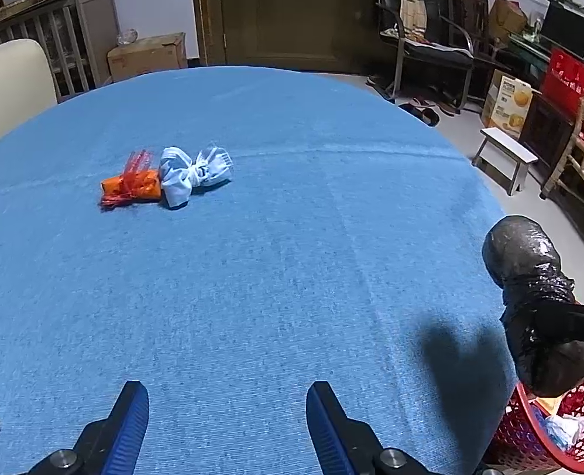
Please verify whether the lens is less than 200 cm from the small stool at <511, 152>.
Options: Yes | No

Yes

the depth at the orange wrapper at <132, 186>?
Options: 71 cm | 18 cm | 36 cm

36 cm

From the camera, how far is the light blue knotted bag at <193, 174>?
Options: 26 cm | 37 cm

37 cm

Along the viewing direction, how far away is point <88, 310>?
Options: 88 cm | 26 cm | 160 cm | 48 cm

26 cm

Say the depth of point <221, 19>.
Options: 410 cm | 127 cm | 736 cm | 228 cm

228 cm

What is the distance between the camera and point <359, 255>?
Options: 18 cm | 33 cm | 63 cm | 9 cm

33 cm

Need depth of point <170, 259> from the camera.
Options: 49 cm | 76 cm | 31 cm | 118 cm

31 cm

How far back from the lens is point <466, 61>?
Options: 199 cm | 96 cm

199 cm

